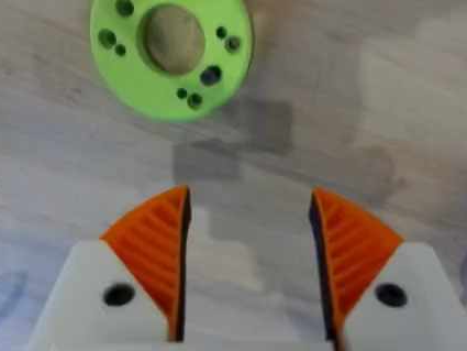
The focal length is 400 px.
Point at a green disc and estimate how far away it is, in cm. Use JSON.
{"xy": [169, 97], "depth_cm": 23.4}
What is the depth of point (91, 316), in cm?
10.5
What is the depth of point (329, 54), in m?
0.243
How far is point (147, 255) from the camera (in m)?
0.128
